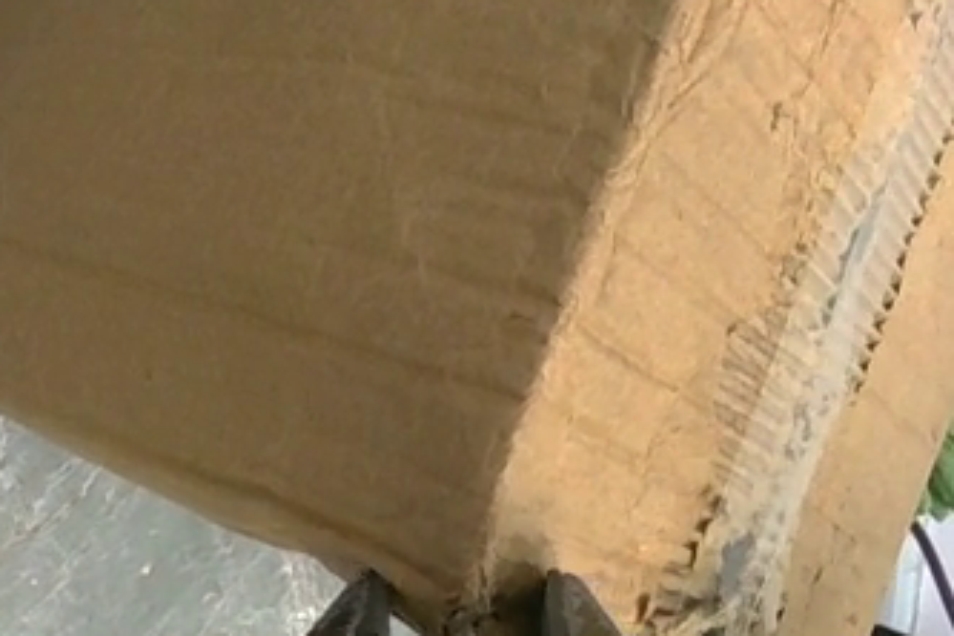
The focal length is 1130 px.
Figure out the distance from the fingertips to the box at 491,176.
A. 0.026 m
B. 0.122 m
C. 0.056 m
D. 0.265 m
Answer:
C.
